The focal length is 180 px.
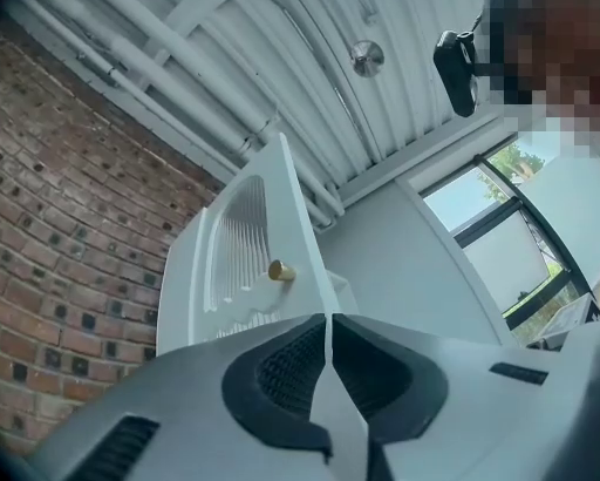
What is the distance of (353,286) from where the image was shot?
142.7cm

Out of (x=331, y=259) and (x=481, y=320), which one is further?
(x=331, y=259)

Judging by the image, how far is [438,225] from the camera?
114.4cm

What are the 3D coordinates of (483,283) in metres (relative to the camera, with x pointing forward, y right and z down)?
(0.830, 1.246, 0.334)

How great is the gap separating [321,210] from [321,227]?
0.154m

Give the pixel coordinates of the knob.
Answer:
(280, 271)

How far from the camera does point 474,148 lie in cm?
113.8

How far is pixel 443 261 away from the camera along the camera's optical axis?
1.058 meters

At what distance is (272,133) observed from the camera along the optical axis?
88.0cm

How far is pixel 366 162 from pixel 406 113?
603 mm

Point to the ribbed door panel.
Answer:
[245, 241]

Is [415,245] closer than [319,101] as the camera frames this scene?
No

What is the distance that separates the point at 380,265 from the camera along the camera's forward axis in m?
1.351

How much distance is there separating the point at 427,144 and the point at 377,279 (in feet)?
4.478

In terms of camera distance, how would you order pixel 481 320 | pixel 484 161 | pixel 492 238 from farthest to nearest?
pixel 484 161 → pixel 492 238 → pixel 481 320

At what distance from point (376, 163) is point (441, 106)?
34.33 inches

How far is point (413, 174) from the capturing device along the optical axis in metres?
1.401

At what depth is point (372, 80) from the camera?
938 mm

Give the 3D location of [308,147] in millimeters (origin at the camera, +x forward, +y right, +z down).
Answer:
(1348, 56, -770)
